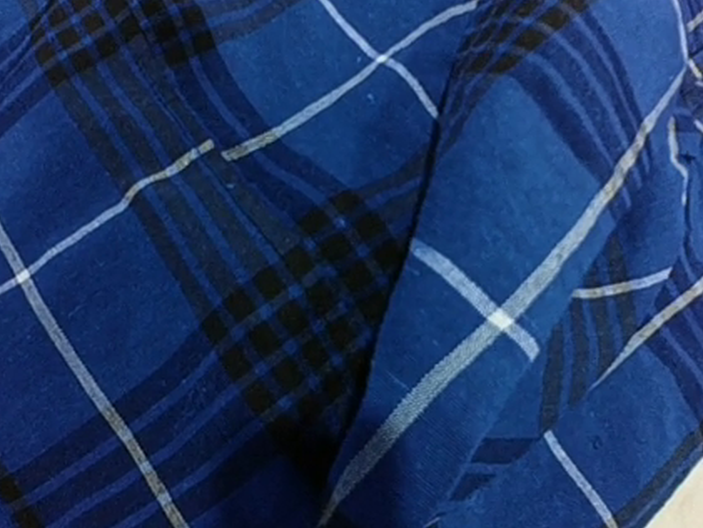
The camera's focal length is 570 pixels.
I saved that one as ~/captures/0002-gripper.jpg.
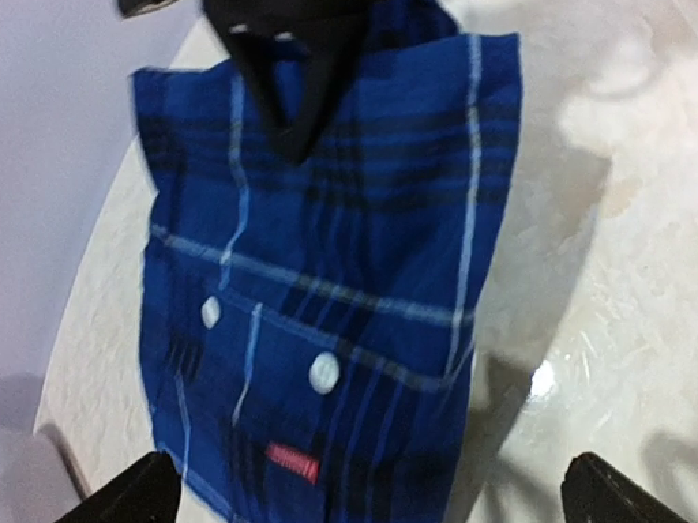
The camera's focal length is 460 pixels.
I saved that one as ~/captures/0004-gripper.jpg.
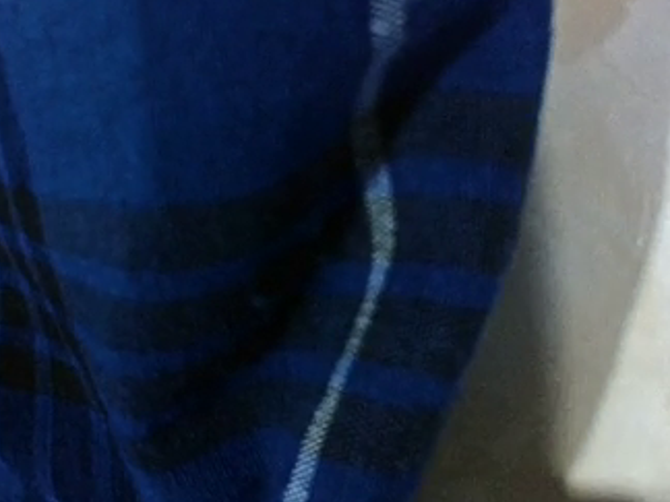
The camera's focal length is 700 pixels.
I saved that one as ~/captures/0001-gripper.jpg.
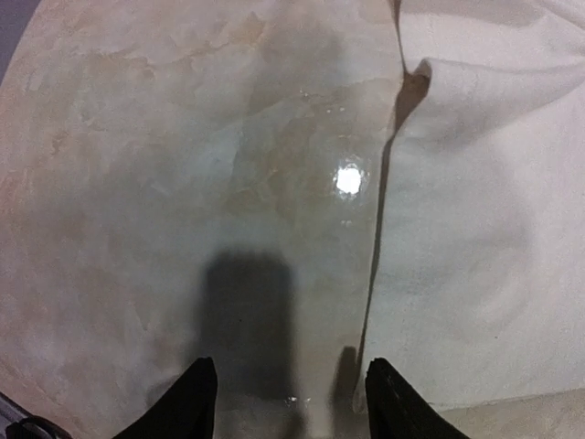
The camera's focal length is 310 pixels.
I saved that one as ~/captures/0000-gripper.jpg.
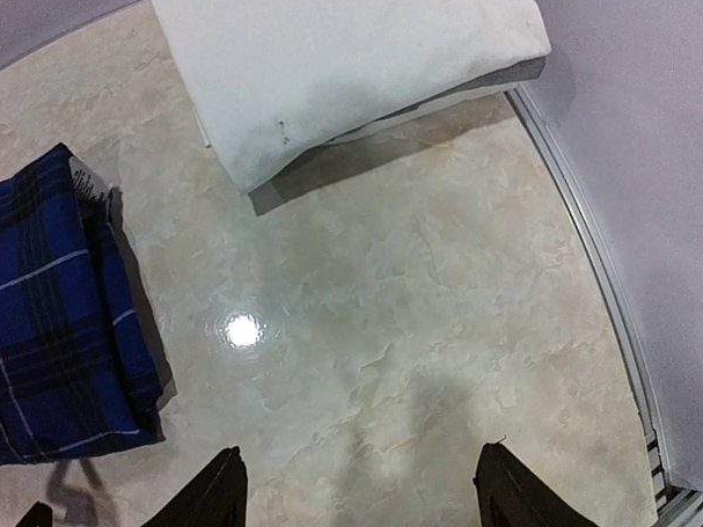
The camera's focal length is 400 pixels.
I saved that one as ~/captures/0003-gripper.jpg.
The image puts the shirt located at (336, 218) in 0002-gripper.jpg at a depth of 0.145 meters.
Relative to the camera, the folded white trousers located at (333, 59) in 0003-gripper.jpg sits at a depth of 0.232 meters.
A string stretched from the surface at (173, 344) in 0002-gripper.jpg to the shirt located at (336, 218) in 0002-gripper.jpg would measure 0.053 meters.
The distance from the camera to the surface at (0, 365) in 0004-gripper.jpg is 0.466 meters.
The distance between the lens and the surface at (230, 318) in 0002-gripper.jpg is 0.138 meters.
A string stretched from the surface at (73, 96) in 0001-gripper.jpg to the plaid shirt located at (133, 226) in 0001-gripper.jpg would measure 0.014 meters.
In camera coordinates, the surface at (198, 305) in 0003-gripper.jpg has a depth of 0.268 meters.
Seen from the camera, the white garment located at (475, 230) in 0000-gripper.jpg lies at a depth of 0.118 meters.
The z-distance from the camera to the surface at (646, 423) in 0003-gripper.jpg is 0.264 meters.
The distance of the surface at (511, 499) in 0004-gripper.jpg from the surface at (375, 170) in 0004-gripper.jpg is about 0.159 meters.
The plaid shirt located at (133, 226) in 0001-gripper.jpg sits 0.064 meters from the camera.
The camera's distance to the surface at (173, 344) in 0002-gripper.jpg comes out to 0.141 meters.
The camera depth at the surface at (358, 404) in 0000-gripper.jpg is 0.116 meters.
